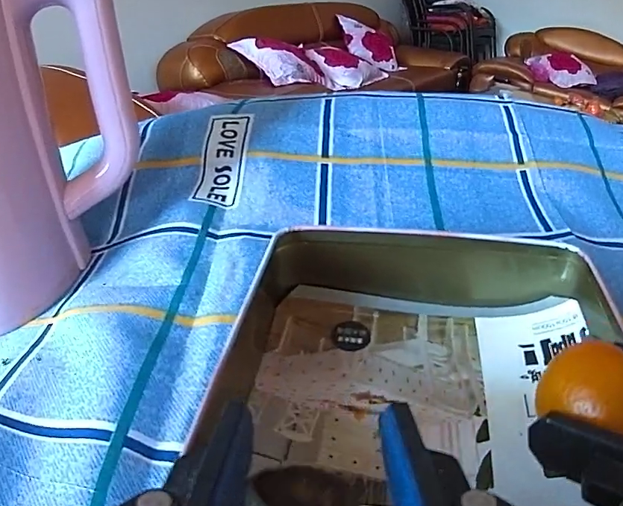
**Question:** Which one's further back, pixel <534, 343> or pixel <171, 106>?
**Answer:** Pixel <171, 106>

**Question:** Estimate how far from the lens the orange located at <591, 387> is.
**Answer:** About 10.3 cm

**Question:** how far past pixel <587, 360> is the gold metal tray located at <424, 257>, depth-wise
**Answer:** About 10.6 cm

**Question:** Please tell me the depth of pixel <480, 385> as seen from the camera.
**Answer:** About 18.5 cm

**Question:** Please tell me the depth of pixel <257, 408> as seen from the camera.
**Answer:** About 18.0 cm

**Question:** How far into the scene is pixel <595, 354>, counting from the camera?
**Answer:** About 10.9 cm

**Question:** Where along the depth axis is pixel <401, 122>, counting from the camera?
**Answer:** About 35.8 cm

**Question:** how far the orange located at <591, 387> from the gold metal tray located at <424, 257>
**Answer:** About 11.9 cm

